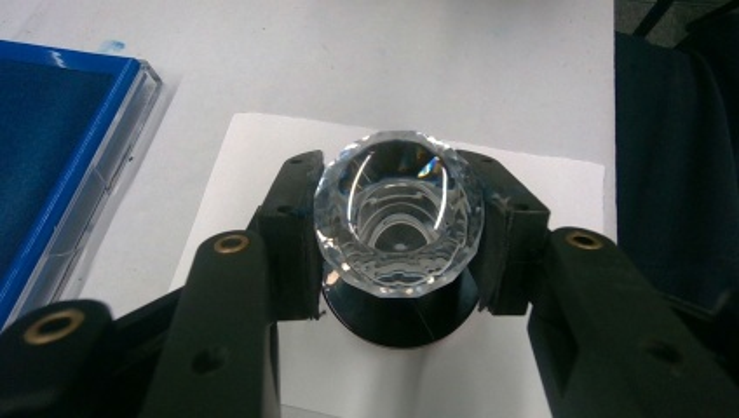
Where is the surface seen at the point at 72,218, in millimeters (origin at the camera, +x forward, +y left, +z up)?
(138, 110, -3)

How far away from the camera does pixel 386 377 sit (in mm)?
122

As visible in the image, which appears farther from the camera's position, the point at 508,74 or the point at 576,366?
the point at 508,74

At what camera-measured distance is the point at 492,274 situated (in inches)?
3.38

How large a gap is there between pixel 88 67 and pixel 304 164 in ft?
0.41

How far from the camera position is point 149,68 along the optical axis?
0.529ft

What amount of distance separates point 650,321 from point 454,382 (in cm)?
7.5

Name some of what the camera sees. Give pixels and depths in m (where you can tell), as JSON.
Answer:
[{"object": "faceted clear crystal knob", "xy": [398, 213]}, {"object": "white paper sheet", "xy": [530, 175], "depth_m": 0.143}]

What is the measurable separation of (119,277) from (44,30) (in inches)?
5.61

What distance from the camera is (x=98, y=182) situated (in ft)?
0.48

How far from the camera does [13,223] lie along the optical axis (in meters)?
0.13

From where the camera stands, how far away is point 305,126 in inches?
6.20

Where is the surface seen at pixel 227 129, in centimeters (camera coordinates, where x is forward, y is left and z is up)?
(15.9, 6.0, 3.4)

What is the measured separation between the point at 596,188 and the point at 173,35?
19.9 cm

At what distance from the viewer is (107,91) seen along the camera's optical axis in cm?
15.1

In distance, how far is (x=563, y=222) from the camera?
136mm

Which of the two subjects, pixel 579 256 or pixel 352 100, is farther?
pixel 352 100

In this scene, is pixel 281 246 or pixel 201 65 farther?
pixel 201 65
